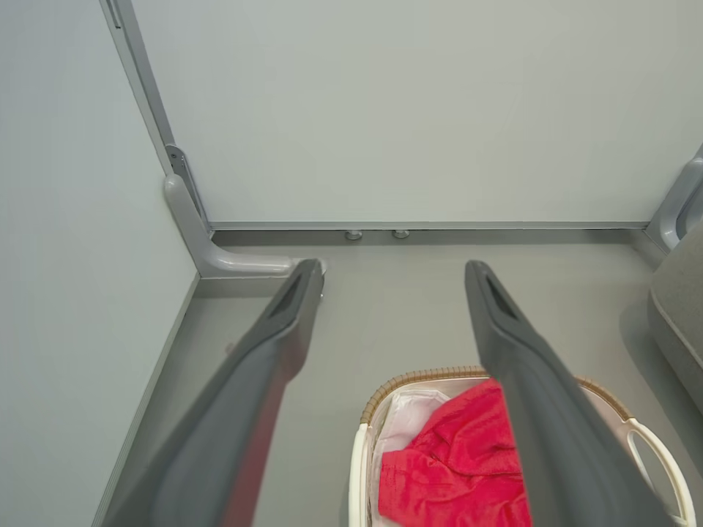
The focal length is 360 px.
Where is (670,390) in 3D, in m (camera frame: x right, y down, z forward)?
(0.510, 0.205, 0.521)

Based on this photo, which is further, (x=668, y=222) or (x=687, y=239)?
(x=668, y=222)

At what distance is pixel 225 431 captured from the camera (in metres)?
0.065

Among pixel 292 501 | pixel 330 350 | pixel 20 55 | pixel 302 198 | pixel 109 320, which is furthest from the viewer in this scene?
pixel 302 198

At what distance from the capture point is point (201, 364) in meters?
0.579

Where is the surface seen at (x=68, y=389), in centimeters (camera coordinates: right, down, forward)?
(-25.2, 11.3, 33.4)

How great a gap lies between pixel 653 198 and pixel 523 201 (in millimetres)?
285

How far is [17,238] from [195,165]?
0.366 meters

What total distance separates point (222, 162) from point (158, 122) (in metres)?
0.107

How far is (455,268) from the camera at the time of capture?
71.7 cm

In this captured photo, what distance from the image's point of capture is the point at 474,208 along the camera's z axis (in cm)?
68.5

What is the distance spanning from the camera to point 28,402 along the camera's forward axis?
292 millimetres

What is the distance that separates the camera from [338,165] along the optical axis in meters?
0.618

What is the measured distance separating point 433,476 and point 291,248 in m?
0.516

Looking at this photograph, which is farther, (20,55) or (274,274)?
(274,274)

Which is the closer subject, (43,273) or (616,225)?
(43,273)

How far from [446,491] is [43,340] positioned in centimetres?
39.6

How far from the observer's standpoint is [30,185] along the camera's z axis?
0.291 m

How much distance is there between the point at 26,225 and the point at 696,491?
79.6 cm

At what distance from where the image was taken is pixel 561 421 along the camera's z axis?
0.197ft

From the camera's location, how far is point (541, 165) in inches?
24.46

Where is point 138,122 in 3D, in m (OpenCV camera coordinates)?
(-0.251, -0.167, 0.431)

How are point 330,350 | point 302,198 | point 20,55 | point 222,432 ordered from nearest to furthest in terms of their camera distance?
point 222,432
point 20,55
point 330,350
point 302,198
